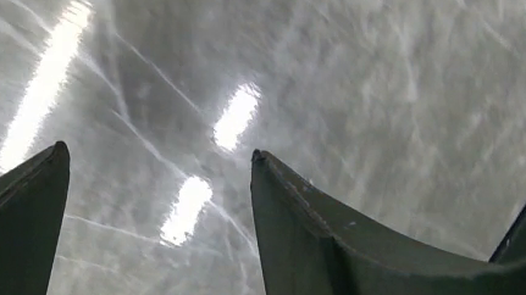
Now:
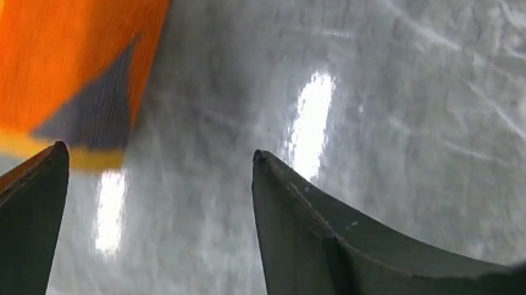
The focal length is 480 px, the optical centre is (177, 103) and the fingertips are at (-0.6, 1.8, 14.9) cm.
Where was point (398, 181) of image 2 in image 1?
[442, 42]
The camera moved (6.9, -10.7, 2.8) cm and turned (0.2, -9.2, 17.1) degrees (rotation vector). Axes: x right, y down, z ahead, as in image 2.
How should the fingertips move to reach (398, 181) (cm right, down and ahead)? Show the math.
In image 1: (442, 42)
Lens distortion: small
Corrected for the turn = (442, 42) rotated by (-0.2, 9.2, -17.1) degrees = (518, -58)
Disparity in y = -58 - 181 = -239 px
Pixels from centre = -58 - 103 = -161 px
Depth = (focal length · move down - pixels from centre · move ahead) / disparity = (480 · (-10.7) - (-161) · 2.8) / (-239) = (-5136 - (-450.8)) / (-239) = -4685.2 / (-239) = 19.6 cm
Right of the camera = (x - centre x) · depth / focal length = (398 - 177) · 19.6 / 480 = 9.0 cm
Down from the camera = (y - centre y) · depth / focal length = (181 - 103) · 19.6 / 480 = 3.2 cm
Offset = (right, down, depth) - fingertips = (9.0, 3.2, 19.6) - (-0.6, 1.8, 14.9) = (9.6, 1.4, 4.7) cm
Between the fingers? no
